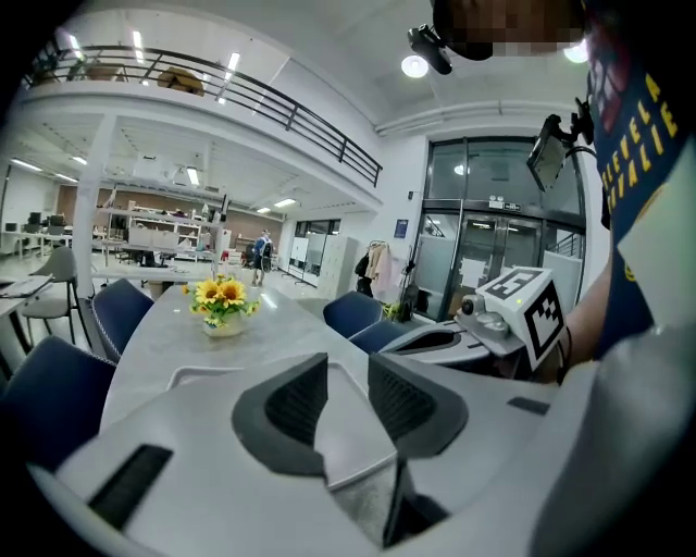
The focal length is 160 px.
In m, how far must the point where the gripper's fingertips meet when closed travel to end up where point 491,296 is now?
0.15

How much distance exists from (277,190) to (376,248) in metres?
3.16

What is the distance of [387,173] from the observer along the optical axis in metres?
3.97

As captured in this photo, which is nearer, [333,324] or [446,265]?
[333,324]

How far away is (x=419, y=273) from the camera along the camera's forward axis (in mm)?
3660

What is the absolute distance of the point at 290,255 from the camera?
626.6cm

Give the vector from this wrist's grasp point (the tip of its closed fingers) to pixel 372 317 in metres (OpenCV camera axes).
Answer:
(0.134, 0.183, 0.802)

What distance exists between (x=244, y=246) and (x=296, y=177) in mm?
4277

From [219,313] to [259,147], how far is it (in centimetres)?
269.7

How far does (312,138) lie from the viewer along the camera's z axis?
2632mm

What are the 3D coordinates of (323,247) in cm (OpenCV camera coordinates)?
(-80.1, -93.8, 540.8)

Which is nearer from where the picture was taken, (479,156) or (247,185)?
(479,156)

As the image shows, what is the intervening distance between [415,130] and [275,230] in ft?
19.43

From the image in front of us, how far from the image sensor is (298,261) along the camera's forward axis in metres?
6.02

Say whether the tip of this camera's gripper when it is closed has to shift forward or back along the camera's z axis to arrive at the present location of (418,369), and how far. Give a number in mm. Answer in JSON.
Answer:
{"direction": "back", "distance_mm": 35}

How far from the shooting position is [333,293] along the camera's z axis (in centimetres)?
447.2

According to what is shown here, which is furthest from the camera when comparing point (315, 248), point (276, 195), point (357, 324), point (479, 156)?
point (315, 248)

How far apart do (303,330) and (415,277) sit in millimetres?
3567

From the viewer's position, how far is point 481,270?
9.122 ft

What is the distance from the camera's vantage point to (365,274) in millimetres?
3637

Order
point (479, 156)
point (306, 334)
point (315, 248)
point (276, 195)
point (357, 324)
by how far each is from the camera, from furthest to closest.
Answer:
point (315, 248)
point (276, 195)
point (479, 156)
point (357, 324)
point (306, 334)

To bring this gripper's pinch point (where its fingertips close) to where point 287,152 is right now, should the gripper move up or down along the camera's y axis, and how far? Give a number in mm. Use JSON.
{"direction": "up", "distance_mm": 2045}

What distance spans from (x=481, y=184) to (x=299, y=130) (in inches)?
153.10

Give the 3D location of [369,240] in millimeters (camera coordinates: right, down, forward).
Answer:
(577, -921, 4296)

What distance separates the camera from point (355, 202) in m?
3.88

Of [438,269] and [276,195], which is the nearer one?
[438,269]

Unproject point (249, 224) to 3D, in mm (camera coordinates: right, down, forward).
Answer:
(-3984, -2075, 5974)
